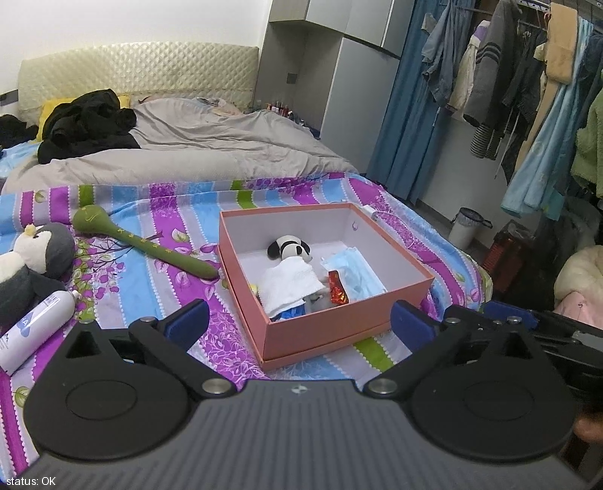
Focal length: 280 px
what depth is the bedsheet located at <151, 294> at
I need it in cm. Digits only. 48.8
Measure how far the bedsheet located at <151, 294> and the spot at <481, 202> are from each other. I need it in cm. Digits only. 239.8
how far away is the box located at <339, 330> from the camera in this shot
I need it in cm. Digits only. 43.0
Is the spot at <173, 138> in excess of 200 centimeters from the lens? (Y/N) N
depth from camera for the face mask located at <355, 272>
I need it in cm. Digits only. 56.3
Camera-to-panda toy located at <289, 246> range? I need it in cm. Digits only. 61.4
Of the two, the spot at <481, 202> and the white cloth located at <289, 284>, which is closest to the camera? white cloth located at <289, 284>
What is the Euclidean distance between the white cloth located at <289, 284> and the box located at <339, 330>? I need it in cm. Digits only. 12.7
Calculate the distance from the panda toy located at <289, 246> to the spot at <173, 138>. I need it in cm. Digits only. 76.4
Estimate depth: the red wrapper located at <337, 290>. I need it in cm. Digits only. 52.3
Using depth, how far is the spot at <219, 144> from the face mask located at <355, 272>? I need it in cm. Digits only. 78.5
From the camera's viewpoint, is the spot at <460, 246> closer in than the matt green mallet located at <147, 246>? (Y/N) N
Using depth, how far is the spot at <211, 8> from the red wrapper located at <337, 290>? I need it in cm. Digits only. 213.4
